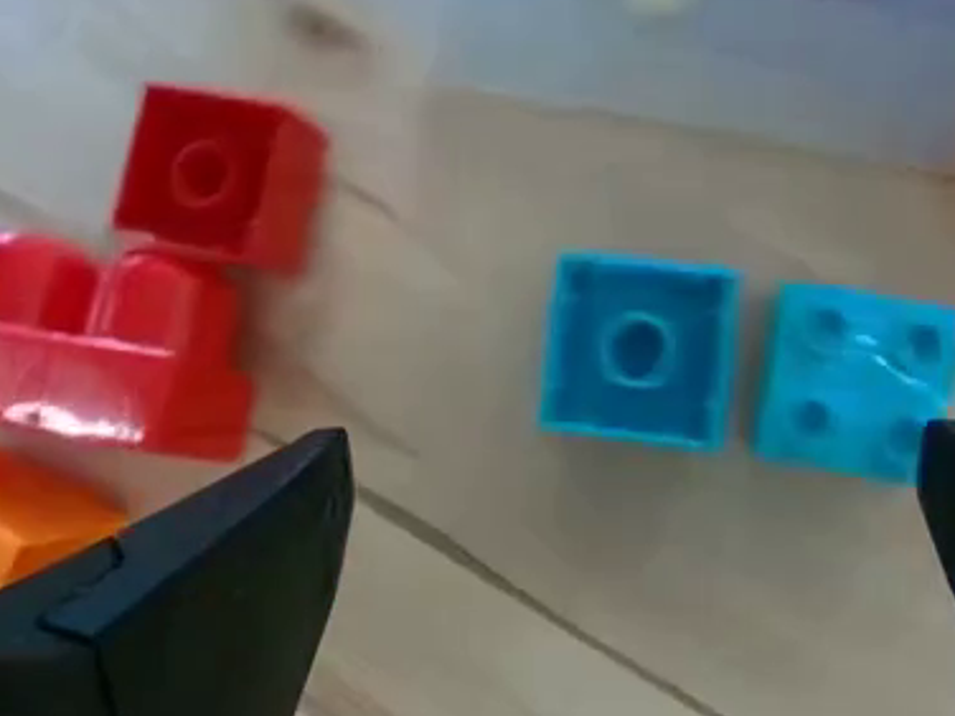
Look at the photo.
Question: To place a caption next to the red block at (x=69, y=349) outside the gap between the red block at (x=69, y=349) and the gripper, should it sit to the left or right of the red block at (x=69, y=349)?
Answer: left

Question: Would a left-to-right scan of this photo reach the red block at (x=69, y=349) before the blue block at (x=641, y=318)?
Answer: yes

